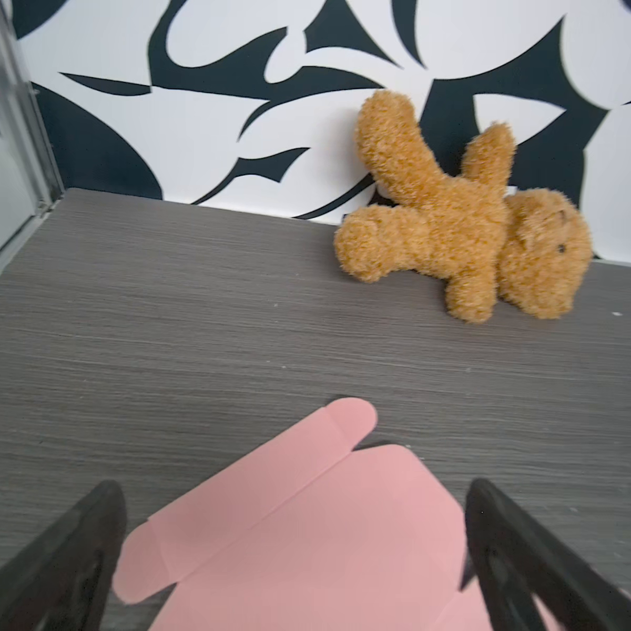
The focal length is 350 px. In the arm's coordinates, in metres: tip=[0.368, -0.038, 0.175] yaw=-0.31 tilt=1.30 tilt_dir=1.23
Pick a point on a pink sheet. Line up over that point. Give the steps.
Pink sheet: at (292, 535)
Going straight down, the gripper lands at: (247, 621)
Error right in the image ≈ 0.028 m
Error up in the image ≈ 0.041 m
Image right, in the arm's axes = (cos(yaw), sin(yaw)) = (cos(-0.31), sin(-0.31)) = (0.952, -0.305)
Image up, in the arm's axes = (-sin(yaw), cos(yaw)) = (0.305, 0.952)
Move = error right × image right + error up × image up = 0.028 × (0.952, -0.305) + 0.041 × (0.305, 0.952) = (0.039, 0.030) m
Goal = tip + move = (0.368, -0.038) + (0.039, 0.030) = (0.407, -0.008) m
Distance to move = √(0.039² + 0.030²) = 0.049 m
Already lined up (within 0.02 m)? 0.049 ≥ 0.02, so no
